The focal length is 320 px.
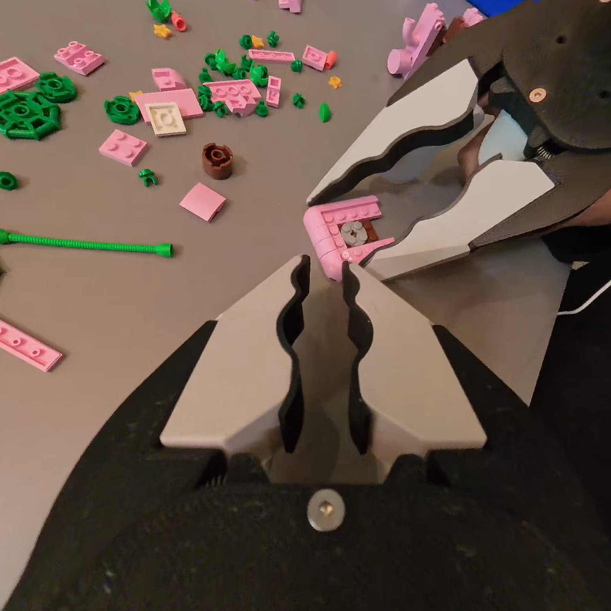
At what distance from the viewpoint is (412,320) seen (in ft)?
0.309

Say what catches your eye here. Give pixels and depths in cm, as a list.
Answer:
- brown round brick [217,160]: 17.2 cm
- green rod [79,243]: 15.1 cm
- desk [75,427]: 13.2 cm

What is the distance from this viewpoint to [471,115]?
0.457 feet

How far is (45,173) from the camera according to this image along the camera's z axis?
161mm

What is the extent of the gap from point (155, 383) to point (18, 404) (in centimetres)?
8.9

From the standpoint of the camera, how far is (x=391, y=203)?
0.667ft

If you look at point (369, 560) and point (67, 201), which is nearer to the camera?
point (369, 560)

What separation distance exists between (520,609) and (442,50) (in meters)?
0.194

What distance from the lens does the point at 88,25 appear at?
195mm

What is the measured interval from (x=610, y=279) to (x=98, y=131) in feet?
1.048

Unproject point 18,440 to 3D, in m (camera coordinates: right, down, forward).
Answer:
(-0.103, 0.048, 0.127)

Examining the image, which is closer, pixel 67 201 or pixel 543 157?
pixel 543 157

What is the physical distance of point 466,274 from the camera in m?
0.198

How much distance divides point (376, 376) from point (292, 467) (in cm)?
8.6

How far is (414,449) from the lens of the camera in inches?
2.53

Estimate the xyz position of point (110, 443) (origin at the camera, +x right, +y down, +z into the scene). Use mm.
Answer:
(-38, 27, 68)

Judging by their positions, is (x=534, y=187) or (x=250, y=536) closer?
(x=250, y=536)

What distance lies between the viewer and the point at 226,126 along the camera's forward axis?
0.636ft
